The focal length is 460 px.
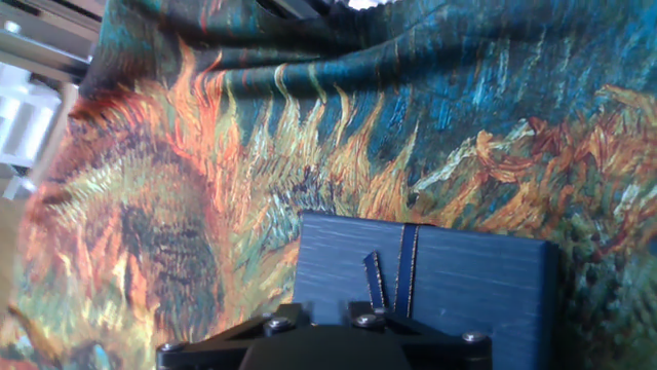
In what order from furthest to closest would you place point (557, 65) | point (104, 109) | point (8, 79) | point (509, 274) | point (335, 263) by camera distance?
point (8, 79) → point (104, 109) → point (557, 65) → point (335, 263) → point (509, 274)

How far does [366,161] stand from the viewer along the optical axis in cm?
38.0

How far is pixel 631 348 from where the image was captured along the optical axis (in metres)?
0.276

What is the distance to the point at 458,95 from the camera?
1.150 ft

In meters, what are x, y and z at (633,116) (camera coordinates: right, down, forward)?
(0.189, -0.040, 0.292)

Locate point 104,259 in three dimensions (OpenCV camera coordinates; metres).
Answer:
(-0.258, 0.089, 0.528)

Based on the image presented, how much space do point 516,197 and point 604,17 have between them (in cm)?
12.7

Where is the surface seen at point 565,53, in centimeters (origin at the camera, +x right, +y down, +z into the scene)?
(15.7, -8.5, 31.5)

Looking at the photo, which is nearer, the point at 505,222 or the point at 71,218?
the point at 505,222

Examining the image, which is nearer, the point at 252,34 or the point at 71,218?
the point at 252,34

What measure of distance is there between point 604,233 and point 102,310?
1.622ft

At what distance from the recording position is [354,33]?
1.225ft

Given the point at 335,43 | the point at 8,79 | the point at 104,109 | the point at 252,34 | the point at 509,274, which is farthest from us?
the point at 8,79

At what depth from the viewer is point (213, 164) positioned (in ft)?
1.533

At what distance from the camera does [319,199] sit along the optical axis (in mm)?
400

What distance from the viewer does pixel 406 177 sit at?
14.26 inches

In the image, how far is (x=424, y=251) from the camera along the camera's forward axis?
265 mm

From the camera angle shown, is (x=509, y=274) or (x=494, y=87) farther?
(x=494, y=87)

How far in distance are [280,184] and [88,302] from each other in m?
0.288

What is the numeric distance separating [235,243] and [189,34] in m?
0.211

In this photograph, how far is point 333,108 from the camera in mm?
405

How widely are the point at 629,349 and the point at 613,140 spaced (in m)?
0.128

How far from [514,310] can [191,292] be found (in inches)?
12.60
